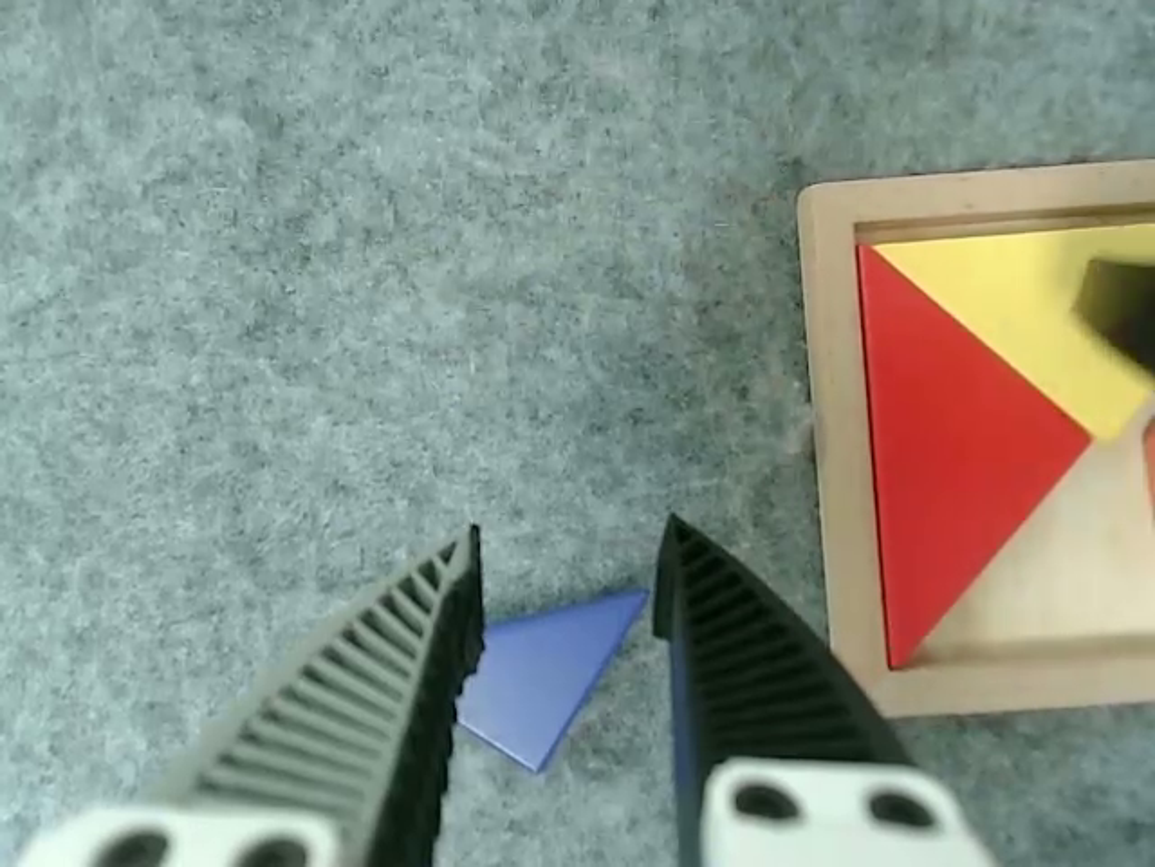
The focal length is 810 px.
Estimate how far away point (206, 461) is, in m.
0.190
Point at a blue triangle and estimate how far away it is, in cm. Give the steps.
Pixel: (542, 678)
Edges: (496, 623), (594, 684)
Size in pixels = sqrt((594 - 496)**2 + (684 - 623)**2) = 115 px
Physical size ~ 2.5 cm
Distance = focal length * physical size / size in pixels = 810 * 2.5 / 115 = 17.6 cm
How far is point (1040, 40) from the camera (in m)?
0.173
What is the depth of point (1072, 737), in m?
0.181
